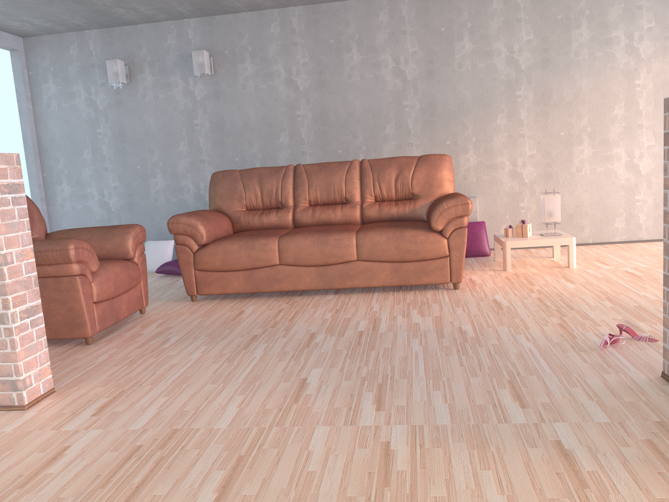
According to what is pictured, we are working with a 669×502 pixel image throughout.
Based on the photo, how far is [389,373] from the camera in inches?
98.8

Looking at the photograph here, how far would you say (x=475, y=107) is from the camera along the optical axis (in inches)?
216

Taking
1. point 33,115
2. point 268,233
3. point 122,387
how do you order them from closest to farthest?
point 122,387 → point 268,233 → point 33,115

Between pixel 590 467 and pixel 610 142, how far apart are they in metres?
4.48

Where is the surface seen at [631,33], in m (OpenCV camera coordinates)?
(2.68, -1.96, 5.23)

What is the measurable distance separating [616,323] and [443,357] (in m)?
1.02

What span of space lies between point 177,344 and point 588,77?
14.4 feet

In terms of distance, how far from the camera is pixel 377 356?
275 cm

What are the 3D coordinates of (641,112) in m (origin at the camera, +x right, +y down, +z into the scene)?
(2.82, -1.27, 5.32)

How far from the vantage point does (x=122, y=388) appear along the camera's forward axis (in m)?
2.57

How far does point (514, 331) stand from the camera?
2986 mm

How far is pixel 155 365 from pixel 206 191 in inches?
131

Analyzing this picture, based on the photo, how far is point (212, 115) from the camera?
19.1ft

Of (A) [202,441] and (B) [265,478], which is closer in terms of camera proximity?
(B) [265,478]

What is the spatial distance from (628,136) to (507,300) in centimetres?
274

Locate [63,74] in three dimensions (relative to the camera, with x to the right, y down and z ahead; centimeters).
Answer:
(-279, -182, 595)

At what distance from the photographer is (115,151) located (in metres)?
6.01

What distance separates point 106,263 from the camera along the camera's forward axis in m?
3.60

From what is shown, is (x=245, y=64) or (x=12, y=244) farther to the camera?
(x=245, y=64)

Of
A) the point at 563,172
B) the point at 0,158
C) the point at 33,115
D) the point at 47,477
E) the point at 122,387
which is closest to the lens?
the point at 47,477

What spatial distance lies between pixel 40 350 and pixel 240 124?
3.71 m

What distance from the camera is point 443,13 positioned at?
17.7 feet

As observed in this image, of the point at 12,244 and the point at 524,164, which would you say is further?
the point at 524,164
